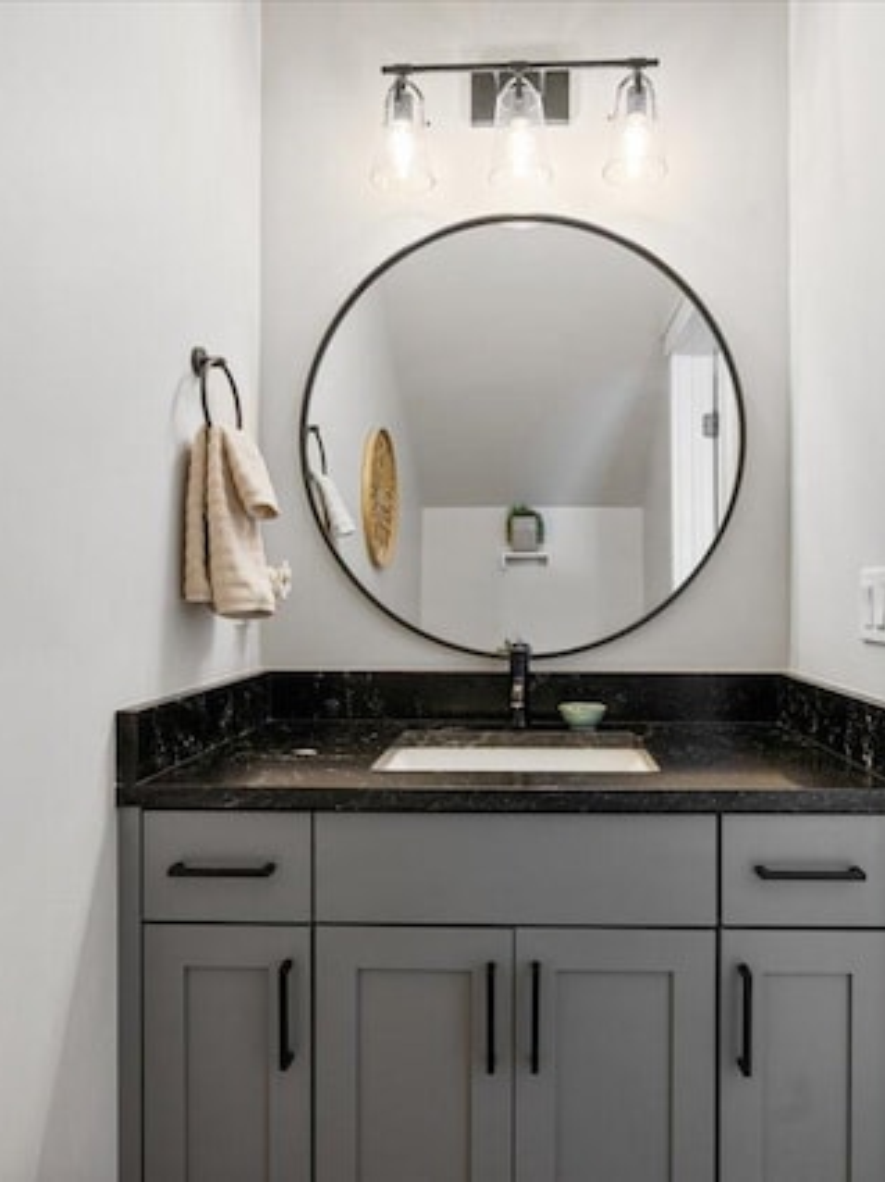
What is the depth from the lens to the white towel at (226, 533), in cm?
171.1
